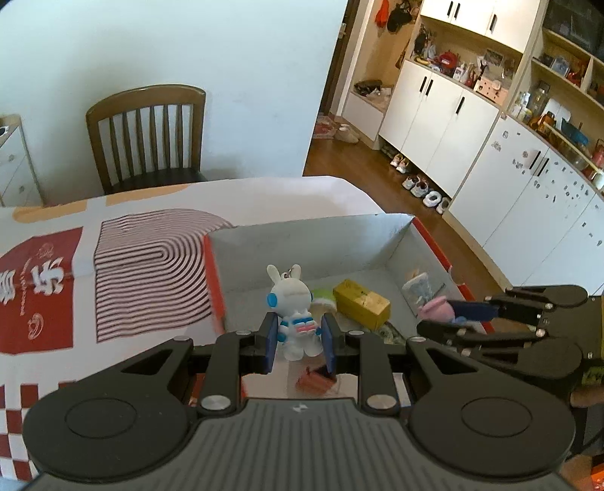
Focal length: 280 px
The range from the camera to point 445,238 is 1874 millimeters.
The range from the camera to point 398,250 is 415 millimeters.
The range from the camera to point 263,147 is 1230 millimeters.
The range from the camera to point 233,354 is 85 millimeters.
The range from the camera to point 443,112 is 1763 millimeters.
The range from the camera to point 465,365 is 69 millimeters.
